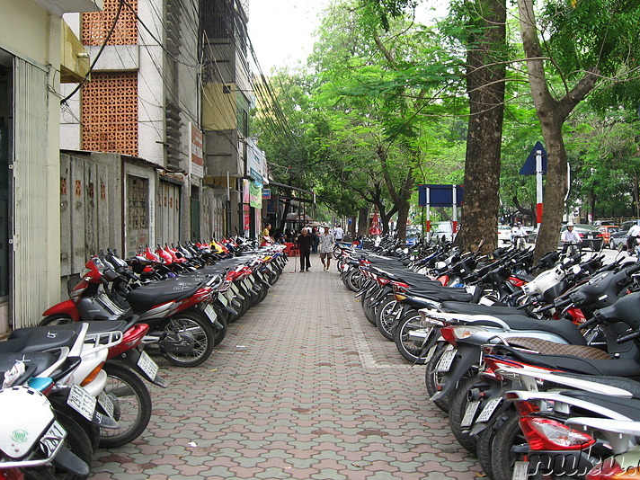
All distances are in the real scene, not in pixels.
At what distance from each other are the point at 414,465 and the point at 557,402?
1567mm

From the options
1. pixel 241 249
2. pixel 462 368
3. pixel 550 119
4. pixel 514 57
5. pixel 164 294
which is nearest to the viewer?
pixel 462 368

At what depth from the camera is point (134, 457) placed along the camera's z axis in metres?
4.46

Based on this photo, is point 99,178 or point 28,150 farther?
point 99,178

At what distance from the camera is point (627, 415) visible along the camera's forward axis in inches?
114

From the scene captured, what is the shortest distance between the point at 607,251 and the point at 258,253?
953 inches

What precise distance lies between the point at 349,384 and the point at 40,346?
11.1 feet

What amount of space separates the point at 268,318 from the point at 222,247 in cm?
328

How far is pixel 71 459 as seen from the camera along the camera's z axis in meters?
3.18

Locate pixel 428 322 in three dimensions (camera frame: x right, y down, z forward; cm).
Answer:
(87, 66, 538)

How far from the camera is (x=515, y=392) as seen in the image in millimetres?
3120

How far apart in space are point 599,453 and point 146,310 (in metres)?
5.28

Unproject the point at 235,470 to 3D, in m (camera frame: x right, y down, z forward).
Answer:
(-0.53, 1.43, 4.19)

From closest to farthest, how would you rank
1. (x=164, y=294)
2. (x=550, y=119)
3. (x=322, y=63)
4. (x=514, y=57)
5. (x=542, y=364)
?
(x=542, y=364), (x=164, y=294), (x=550, y=119), (x=514, y=57), (x=322, y=63)

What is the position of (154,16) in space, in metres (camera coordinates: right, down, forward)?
(-3.70, -4.99, 15.06)

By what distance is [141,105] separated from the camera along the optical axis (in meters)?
15.3

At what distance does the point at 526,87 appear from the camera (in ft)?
55.6

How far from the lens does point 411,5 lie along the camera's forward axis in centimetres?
1321

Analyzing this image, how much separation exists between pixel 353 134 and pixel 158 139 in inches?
461

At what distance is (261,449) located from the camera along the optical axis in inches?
180

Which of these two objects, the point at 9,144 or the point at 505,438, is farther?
the point at 9,144

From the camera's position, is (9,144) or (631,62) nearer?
(9,144)

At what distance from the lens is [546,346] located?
4183 millimetres
